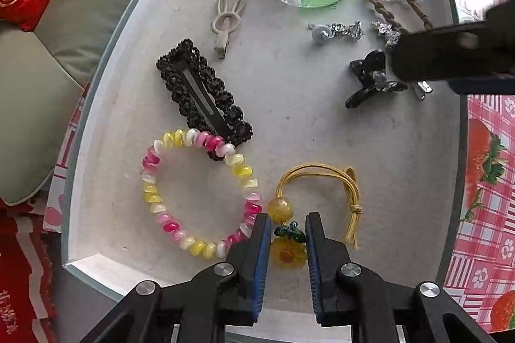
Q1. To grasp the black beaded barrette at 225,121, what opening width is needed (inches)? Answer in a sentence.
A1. It measures about 1.2 inches.

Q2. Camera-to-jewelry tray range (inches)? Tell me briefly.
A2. Roughly 5.7 inches.

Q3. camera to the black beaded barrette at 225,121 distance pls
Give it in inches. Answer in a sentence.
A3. It's about 5.2 inches away.

